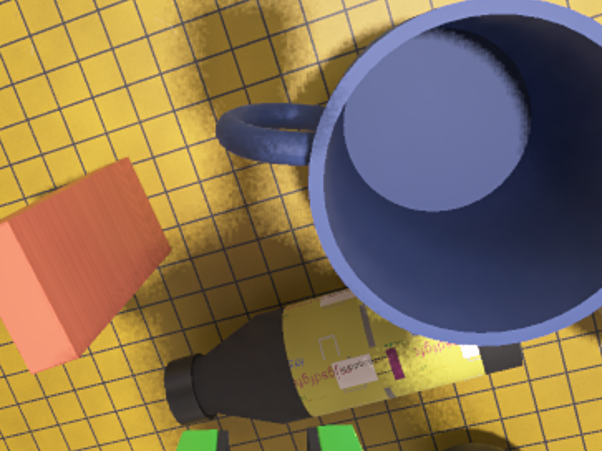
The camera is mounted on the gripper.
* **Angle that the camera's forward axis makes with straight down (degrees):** 17°
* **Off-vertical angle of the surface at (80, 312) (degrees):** 0°
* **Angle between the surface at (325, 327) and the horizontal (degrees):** 50°
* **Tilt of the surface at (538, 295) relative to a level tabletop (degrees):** 90°
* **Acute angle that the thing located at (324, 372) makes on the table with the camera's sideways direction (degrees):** 19°
